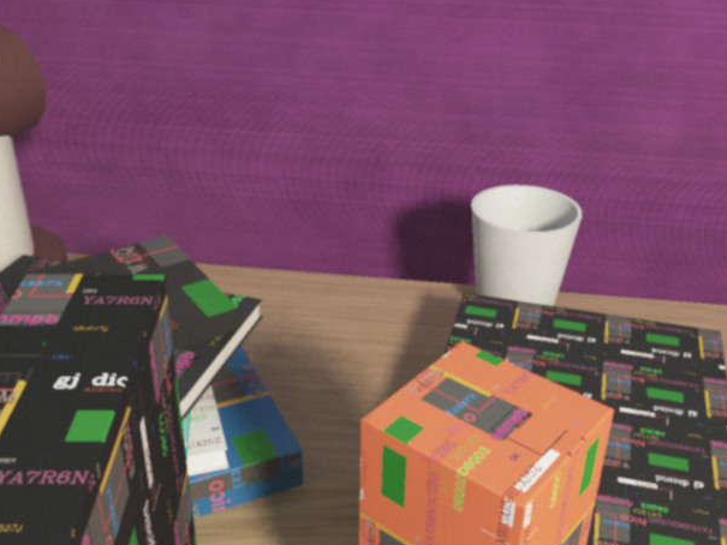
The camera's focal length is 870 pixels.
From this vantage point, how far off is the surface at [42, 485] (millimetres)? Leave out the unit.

267

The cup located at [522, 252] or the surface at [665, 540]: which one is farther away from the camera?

cup located at [522, 252]

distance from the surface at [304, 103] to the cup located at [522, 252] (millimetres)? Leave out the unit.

320

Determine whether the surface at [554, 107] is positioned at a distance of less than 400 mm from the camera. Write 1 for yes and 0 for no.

0

